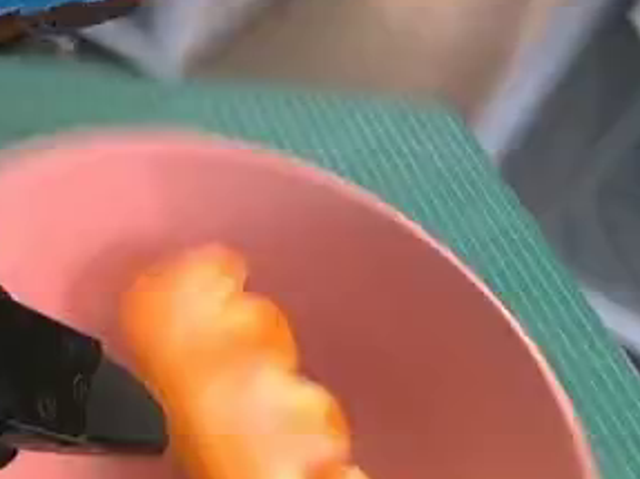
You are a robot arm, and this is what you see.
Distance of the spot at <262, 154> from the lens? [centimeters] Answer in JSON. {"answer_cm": 29.0}
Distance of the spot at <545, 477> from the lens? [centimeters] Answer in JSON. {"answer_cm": 25.2}
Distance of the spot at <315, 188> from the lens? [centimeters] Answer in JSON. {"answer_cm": 29.3}
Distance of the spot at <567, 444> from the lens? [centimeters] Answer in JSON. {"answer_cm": 25.2}
